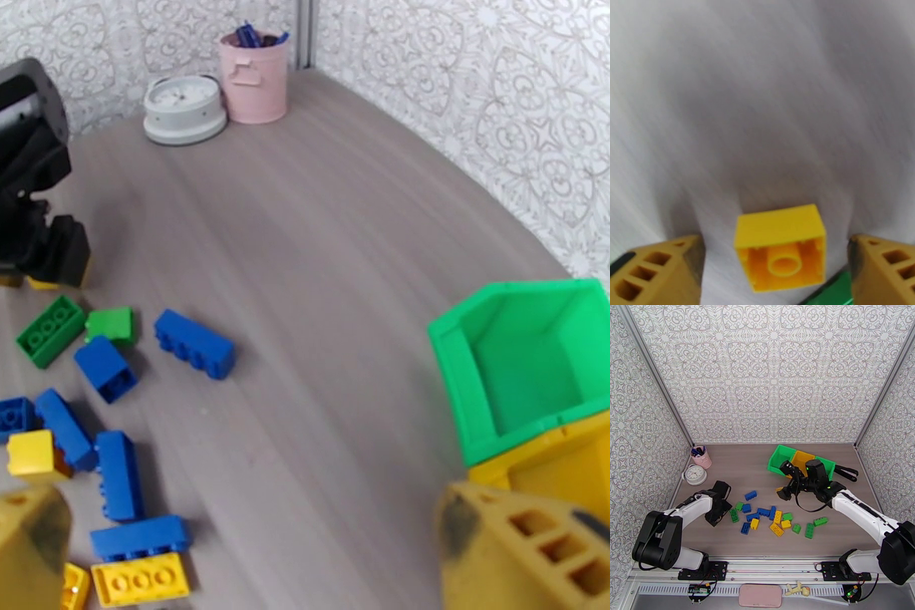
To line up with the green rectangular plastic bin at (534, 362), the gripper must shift right.
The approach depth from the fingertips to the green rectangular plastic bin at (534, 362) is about 20.6 cm.
